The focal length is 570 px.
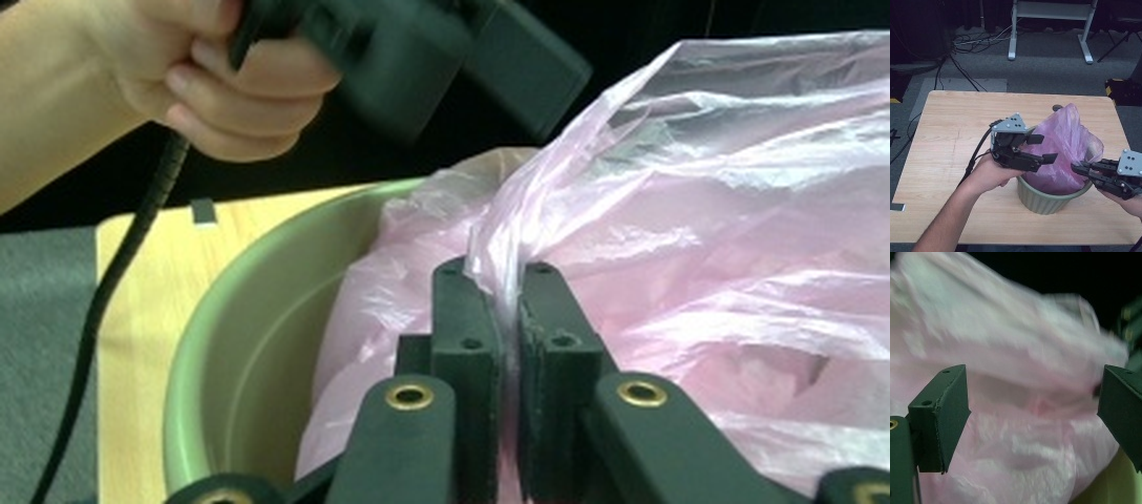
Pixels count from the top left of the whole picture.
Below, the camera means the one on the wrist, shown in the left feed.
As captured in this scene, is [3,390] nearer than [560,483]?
No

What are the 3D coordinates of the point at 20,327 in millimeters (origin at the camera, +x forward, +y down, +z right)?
(1289, 171, -973)

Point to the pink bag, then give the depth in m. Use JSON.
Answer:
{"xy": [784, 208], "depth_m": 0.148}

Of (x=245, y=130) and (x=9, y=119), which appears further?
(x=9, y=119)

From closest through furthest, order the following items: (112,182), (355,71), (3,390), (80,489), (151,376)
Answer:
(355,71) → (151,376) → (80,489) → (3,390) → (112,182)

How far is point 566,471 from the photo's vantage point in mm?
78

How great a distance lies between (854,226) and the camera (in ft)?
0.506

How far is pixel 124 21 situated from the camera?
0.642 ft

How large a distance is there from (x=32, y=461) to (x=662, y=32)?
1.699 meters

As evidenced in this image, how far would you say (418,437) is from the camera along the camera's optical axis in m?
0.061

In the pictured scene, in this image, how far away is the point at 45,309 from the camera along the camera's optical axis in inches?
52.84

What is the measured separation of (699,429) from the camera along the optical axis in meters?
0.062

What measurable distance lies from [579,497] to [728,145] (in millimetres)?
115

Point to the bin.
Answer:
[245, 352]

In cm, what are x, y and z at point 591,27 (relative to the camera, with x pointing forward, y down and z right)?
(152.1, -59.7, 39.1)

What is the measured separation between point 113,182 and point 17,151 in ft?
4.251

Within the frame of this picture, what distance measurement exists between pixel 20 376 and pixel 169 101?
50.87 inches

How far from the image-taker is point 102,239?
1.711ft

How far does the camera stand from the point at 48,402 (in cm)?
114.2
